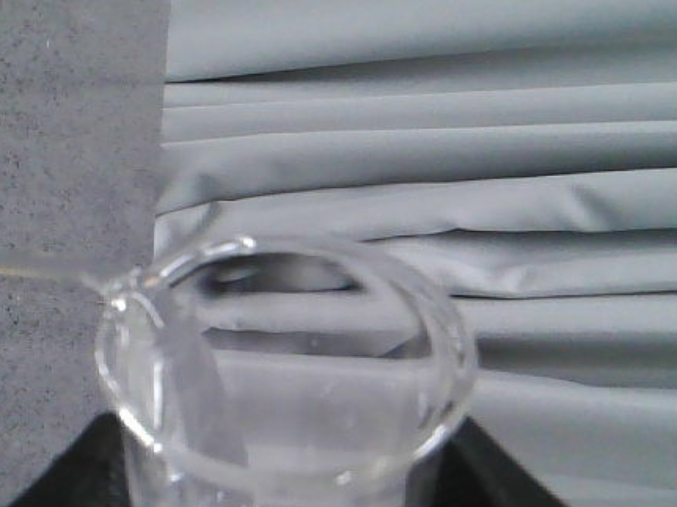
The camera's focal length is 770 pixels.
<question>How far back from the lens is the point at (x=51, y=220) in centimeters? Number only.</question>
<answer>48.0</answer>
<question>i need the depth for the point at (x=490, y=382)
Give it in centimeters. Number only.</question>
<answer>59.5</answer>
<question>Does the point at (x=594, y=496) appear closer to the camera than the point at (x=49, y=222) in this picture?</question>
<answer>no</answer>
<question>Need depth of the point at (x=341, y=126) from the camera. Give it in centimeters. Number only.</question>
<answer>63.8</answer>
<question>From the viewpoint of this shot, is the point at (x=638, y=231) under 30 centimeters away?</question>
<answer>no</answer>
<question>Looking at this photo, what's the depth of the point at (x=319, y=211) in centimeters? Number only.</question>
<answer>62.3</answer>
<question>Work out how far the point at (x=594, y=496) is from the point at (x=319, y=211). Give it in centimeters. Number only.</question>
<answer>31.2</answer>
